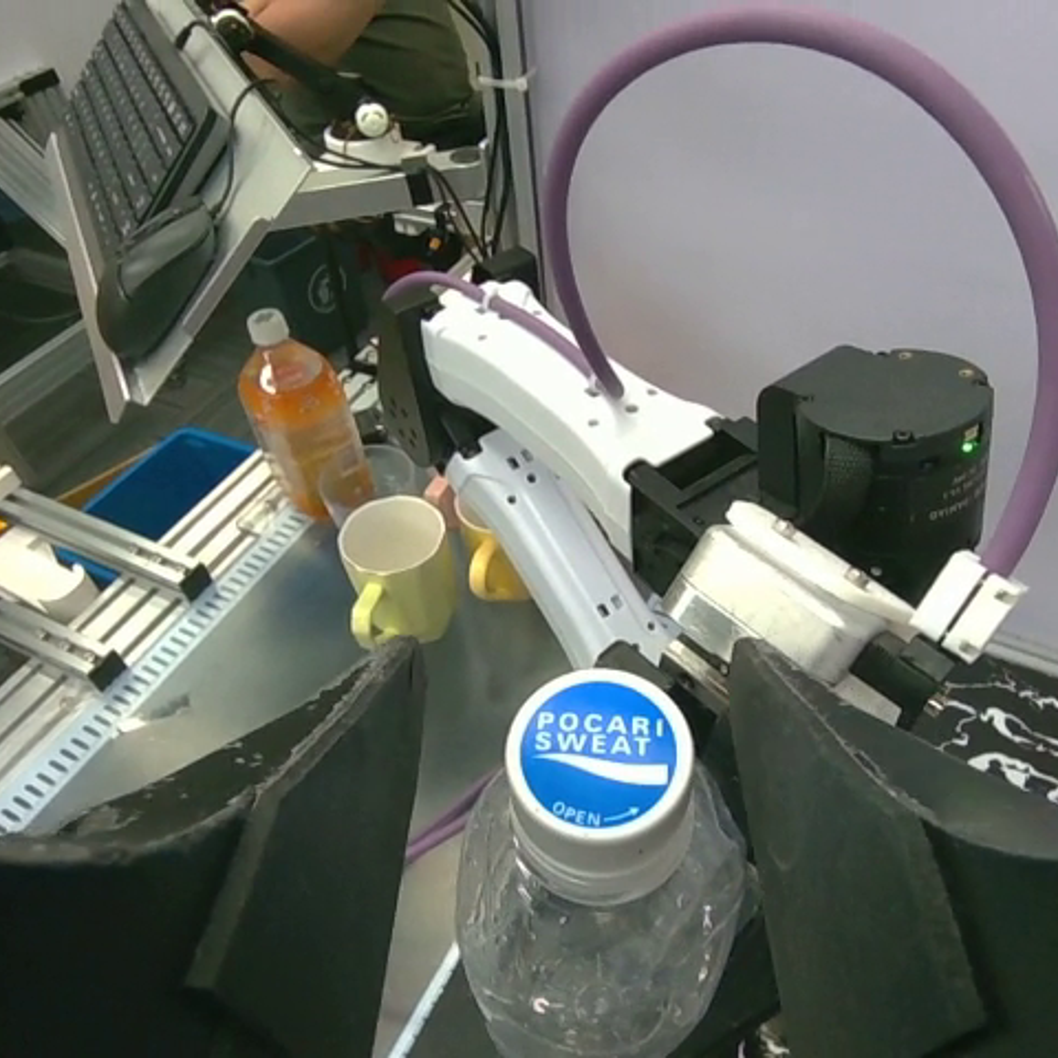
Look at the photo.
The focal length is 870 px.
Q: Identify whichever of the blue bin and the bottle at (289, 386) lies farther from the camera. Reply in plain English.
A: The farther one is the blue bin.
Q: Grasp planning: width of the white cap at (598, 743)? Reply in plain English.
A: I'd estimate 2.7cm.
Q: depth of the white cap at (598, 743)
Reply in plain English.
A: 13.2cm or so.
